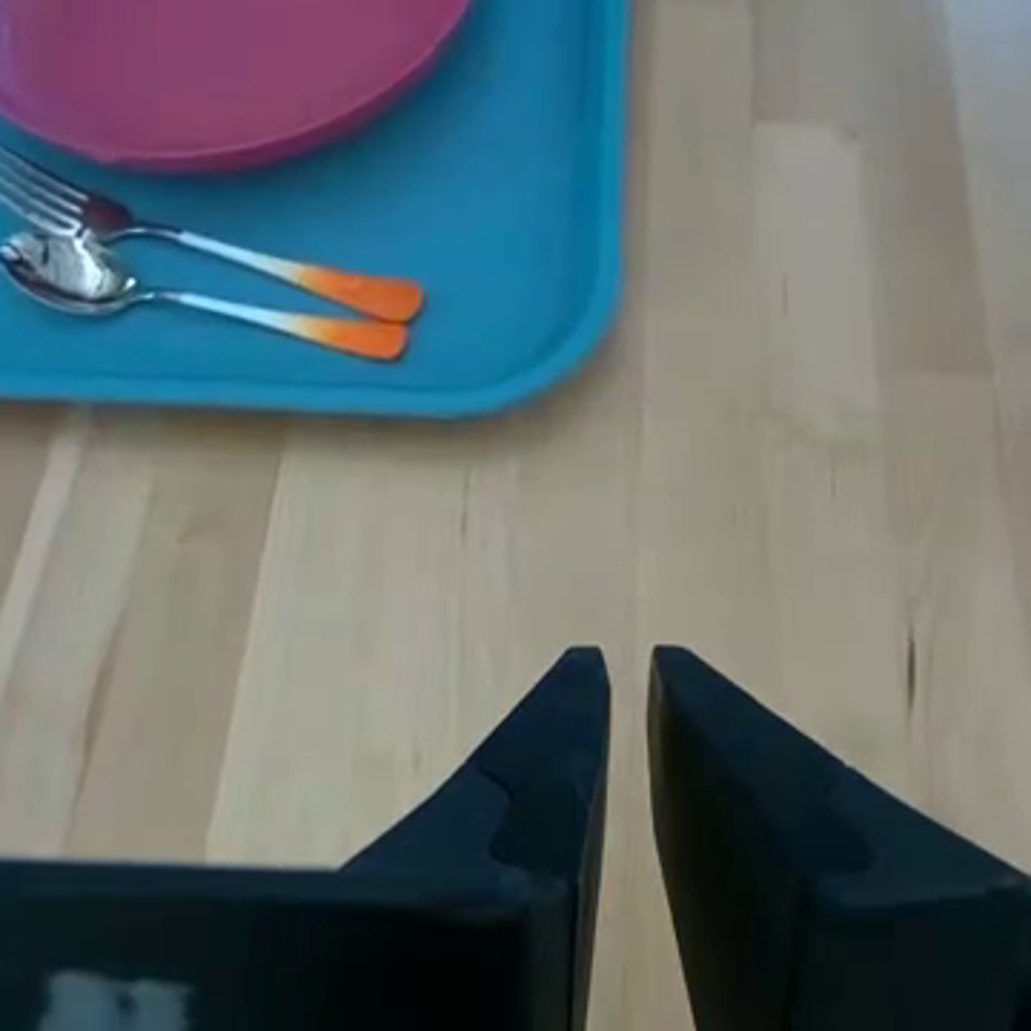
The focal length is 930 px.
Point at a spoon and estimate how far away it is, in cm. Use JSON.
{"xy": [73, 273], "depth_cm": 37.9}
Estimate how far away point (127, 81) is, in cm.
43.5
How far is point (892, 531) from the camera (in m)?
0.353
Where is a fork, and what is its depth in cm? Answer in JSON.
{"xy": [64, 210], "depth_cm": 40.6}
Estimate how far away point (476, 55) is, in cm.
44.6
